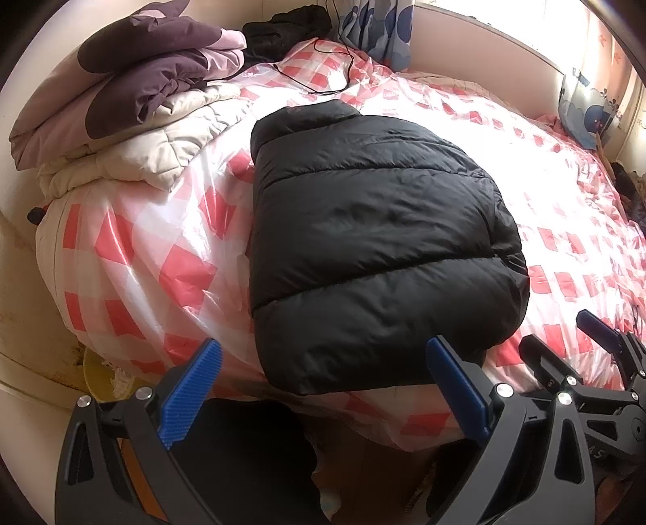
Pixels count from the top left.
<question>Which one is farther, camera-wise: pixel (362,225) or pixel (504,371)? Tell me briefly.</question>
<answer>pixel (504,371)</answer>
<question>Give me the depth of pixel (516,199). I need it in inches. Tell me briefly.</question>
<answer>The camera is 16.1 inches from pixel (516,199).</answer>
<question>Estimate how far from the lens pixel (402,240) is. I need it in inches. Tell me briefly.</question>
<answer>It's about 6.1 inches away.</answer>
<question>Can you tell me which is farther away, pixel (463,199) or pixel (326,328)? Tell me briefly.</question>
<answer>pixel (463,199)</answer>
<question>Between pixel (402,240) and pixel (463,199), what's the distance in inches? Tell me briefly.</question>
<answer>2.9 inches</answer>
